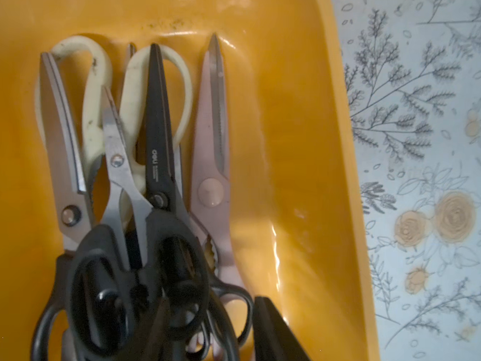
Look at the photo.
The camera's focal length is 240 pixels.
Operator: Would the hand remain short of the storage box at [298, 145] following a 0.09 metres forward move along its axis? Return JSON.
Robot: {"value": false}
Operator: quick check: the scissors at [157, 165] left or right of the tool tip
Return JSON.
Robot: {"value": "left"}
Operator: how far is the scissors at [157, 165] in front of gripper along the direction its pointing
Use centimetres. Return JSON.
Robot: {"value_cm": 4.4}
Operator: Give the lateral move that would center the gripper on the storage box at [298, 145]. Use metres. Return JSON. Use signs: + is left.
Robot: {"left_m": -0.045}
